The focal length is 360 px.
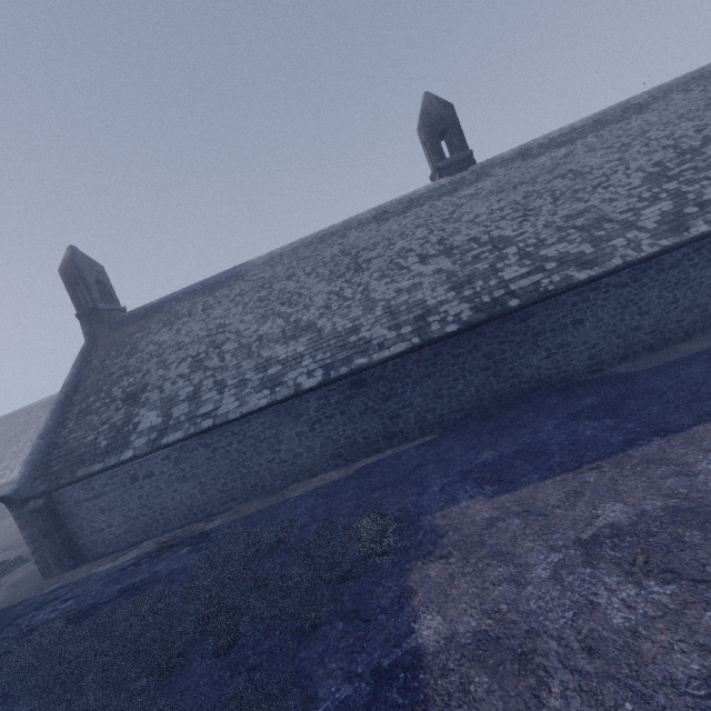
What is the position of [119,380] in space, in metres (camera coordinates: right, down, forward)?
(-9.81, 1.04, 14.77)

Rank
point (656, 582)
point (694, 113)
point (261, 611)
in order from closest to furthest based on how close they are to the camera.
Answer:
point (656, 582)
point (261, 611)
point (694, 113)

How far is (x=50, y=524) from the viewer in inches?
477

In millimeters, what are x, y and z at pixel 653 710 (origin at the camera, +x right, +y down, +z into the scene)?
(2642, 3144, 3148)

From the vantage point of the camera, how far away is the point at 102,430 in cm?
1319

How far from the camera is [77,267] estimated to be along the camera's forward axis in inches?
682

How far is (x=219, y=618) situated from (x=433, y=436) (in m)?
7.33

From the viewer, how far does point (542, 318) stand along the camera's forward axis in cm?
1098

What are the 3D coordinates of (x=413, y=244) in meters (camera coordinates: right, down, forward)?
(2.37, -4.50, 14.47)

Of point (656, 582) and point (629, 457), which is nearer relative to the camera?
point (656, 582)

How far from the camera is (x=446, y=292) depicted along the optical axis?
12.1 meters

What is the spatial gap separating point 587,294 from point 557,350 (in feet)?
6.17

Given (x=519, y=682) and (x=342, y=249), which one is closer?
(x=519, y=682)

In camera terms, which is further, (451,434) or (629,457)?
(451,434)

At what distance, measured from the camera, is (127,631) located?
6.80 metres

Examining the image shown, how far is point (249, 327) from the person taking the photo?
14.3m

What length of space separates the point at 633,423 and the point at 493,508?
12.3 feet

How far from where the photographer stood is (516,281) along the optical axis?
11.4 m

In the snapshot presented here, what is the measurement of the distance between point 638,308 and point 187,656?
1403 centimetres

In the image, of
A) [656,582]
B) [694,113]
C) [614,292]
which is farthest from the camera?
[694,113]

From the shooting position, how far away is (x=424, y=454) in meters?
10.2

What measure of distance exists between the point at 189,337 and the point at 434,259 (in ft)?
34.8

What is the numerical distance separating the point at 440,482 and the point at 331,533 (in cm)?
277
